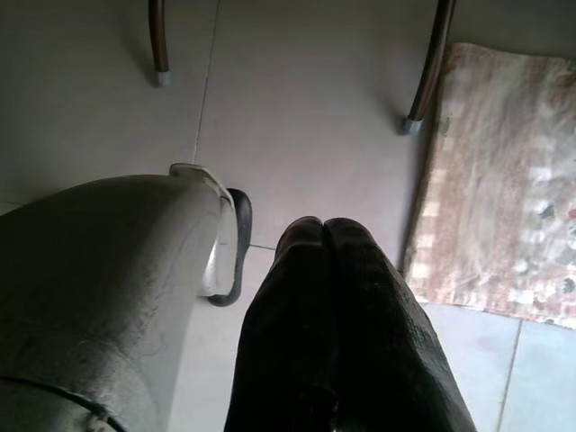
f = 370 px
**Please tell me the depth of the point at (225, 318) as seen from the camera.
A) 7.3 inches B) 24.9 inches C) 13.4 inches D) 3.9 inches**
B

**For this image, determine the depth of the point at (318, 134).
A) 24.0 inches B) 35.4 inches**
A

**Not the pixel distance, the real one: how far is the point at (190, 159) from the point at (279, 188)?
A) 3.2 inches B) 6.3 inches**
B

